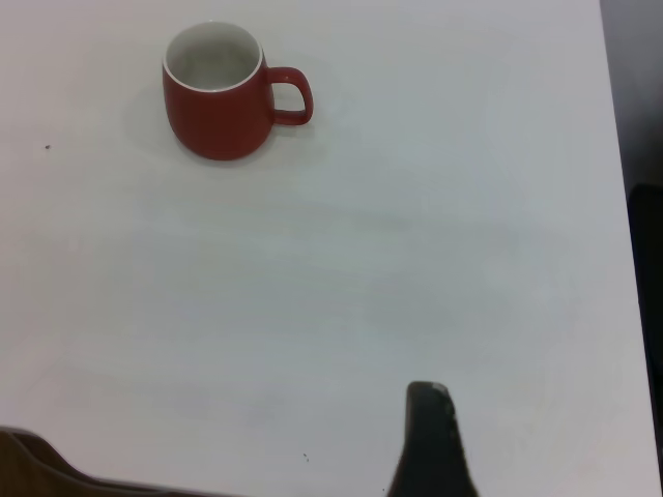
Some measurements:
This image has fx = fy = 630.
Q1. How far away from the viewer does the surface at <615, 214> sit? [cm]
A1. 55.0 cm.

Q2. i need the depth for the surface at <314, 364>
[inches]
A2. 18.8 in.

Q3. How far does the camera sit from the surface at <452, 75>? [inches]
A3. 24.4 in.

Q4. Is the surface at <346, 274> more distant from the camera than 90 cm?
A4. Nope.

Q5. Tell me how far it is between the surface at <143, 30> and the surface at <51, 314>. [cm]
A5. 30.7 cm.

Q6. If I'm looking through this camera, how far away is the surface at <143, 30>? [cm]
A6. 63.2 cm.

